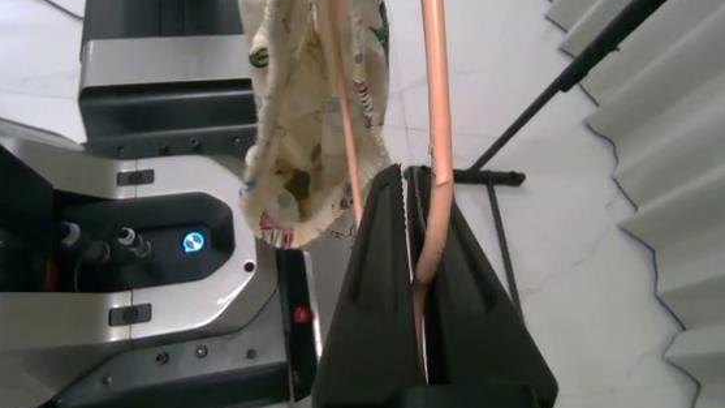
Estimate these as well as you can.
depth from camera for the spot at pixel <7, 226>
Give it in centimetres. 22 centimetres
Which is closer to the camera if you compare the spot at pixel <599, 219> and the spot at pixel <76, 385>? The spot at pixel <76, 385>
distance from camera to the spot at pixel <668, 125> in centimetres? 131 centimetres
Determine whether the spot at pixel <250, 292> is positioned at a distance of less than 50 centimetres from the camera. Yes
